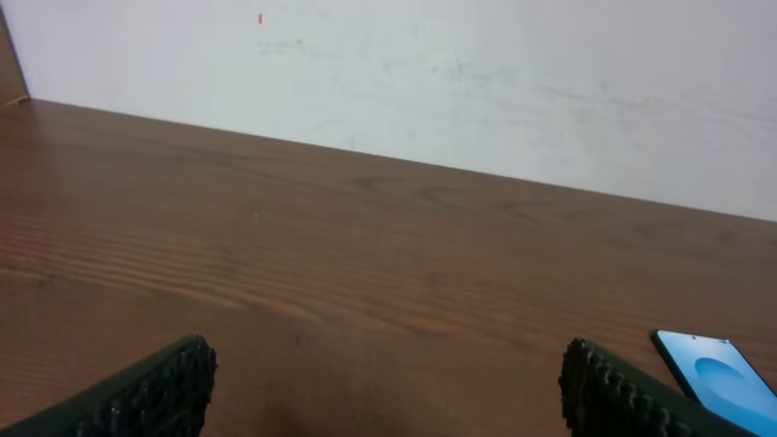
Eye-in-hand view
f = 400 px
tcp to the phone at (719, 380) along the approach axis, how far
In cm, please. Tell me briefly.
Answer:
15.7 cm forward.
The phone at (719, 380) - right of the hand or not? Yes or no?
Answer:
Yes.
What vertical jog, in the gripper's frame, puts the fingertips in line with the phone at (719, 380) in cm? Tell me briefly.
Answer:
Roughly 18.5 cm down.
